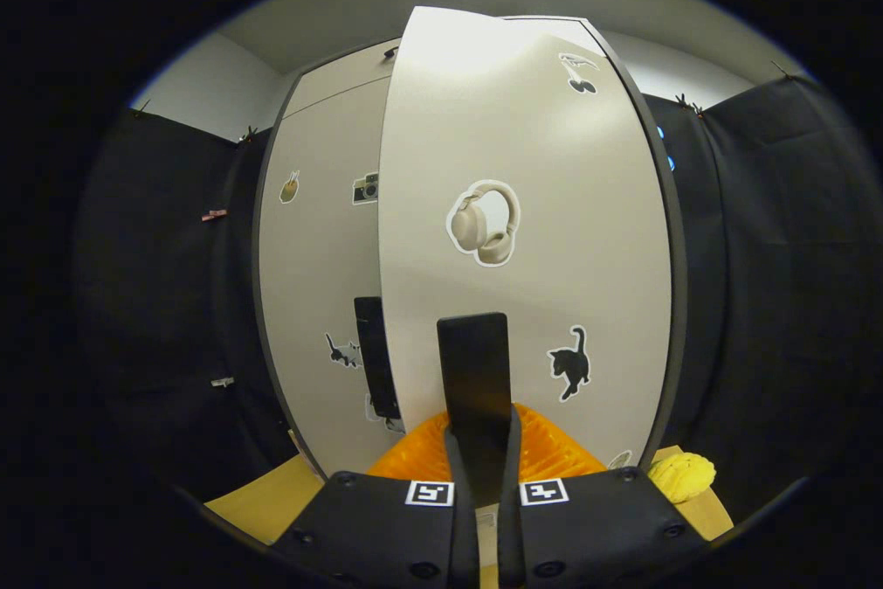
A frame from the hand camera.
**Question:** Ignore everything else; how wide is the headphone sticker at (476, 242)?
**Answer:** Roughly 3.5 centimeters.

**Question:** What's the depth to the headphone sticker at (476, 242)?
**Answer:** Somewhere near 13.3 centimeters.

